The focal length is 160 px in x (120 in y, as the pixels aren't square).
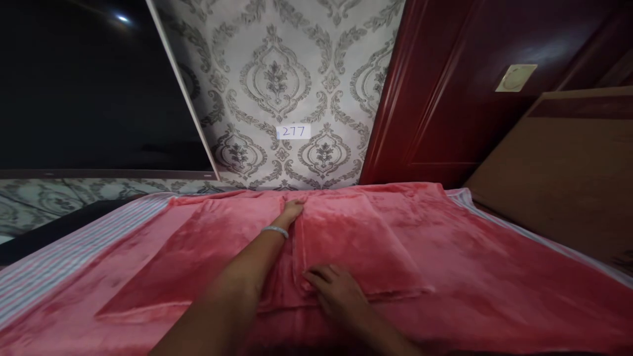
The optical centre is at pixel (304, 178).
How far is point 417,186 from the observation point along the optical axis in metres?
0.731

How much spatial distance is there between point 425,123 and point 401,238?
531 mm

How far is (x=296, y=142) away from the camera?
62.7 cm

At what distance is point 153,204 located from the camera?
0.646 metres

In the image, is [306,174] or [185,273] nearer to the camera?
[185,273]

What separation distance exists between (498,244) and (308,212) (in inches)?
22.02

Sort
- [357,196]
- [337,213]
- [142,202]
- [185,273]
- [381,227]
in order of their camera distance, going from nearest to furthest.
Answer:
[185,273], [381,227], [337,213], [357,196], [142,202]

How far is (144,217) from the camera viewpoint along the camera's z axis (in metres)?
0.567

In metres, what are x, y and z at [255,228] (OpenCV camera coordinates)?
(-0.142, 0.192, 0.459)

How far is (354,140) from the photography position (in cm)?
63.9

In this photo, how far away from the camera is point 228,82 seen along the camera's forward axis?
49.7 centimetres

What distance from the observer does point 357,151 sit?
669 mm

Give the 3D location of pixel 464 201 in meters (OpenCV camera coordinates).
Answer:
(0.714, 0.134, 0.714)

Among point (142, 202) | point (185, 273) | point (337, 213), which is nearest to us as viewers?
point (185, 273)

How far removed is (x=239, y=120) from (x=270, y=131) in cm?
11.5

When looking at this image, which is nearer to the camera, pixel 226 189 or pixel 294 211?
pixel 294 211

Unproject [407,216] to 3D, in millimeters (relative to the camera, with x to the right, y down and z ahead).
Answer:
(362, 178, 563)

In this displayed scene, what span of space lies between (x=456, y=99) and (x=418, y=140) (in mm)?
185

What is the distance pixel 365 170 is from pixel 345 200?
24.5 centimetres

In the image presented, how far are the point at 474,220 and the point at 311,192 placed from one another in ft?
1.905

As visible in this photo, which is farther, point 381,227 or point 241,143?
point 241,143

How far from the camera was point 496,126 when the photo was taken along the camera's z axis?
1.901 feet

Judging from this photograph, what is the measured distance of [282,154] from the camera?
656 mm
